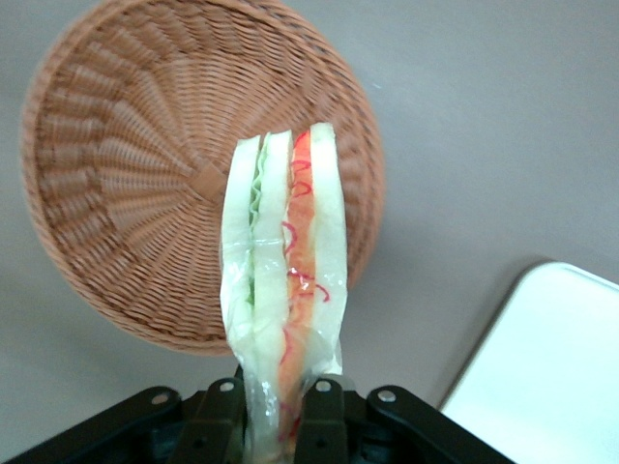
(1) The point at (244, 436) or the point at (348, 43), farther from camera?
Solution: Looks like the point at (348, 43).
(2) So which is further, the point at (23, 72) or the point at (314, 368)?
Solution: The point at (23, 72) is the farther one.
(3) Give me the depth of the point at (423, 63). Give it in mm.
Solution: 312 millimeters.
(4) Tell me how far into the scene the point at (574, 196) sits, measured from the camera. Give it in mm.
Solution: 328 millimeters from the camera.
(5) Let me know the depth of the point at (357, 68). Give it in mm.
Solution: It's 316 millimeters away.
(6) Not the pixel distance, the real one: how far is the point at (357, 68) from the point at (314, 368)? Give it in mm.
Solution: Estimated: 269 millimeters.
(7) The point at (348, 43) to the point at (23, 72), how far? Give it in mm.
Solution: My estimate is 293 millimeters.
